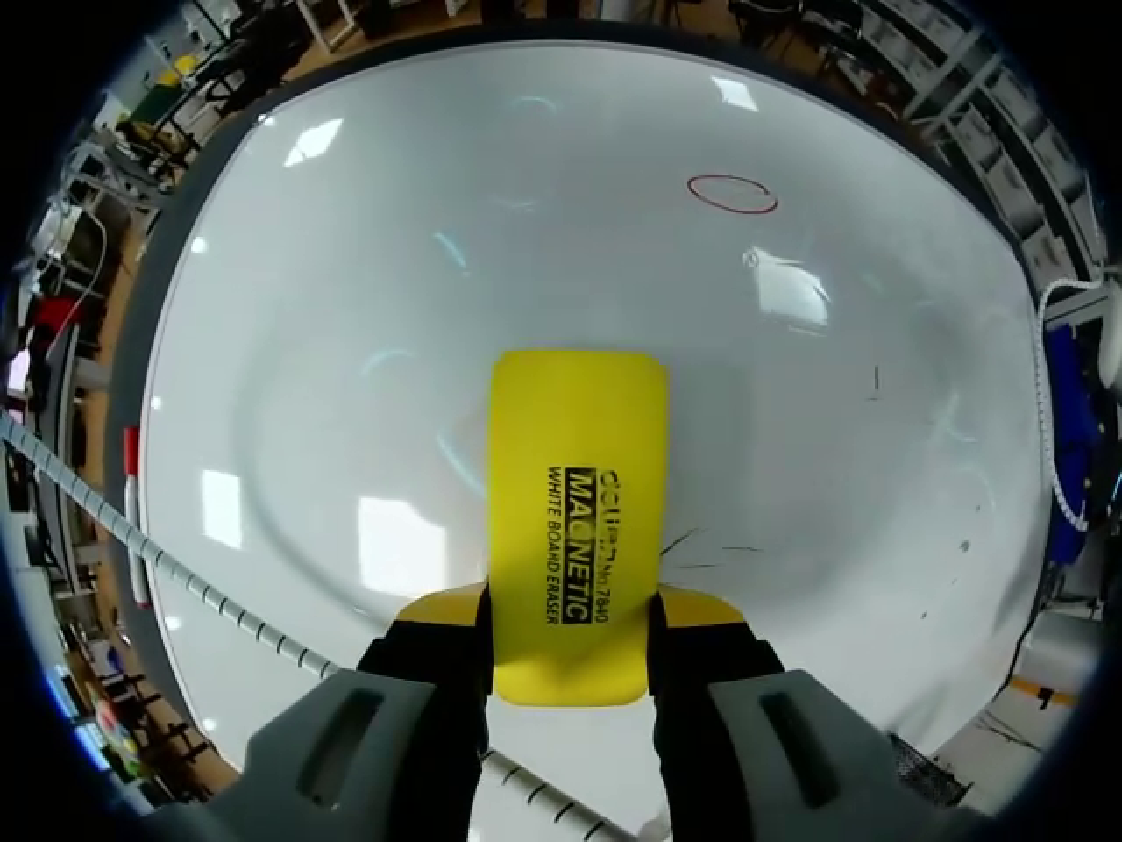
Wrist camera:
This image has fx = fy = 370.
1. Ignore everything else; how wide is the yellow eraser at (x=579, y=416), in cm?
Close to 4 cm.
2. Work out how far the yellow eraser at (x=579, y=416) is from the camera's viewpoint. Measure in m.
It's 0.09 m away.
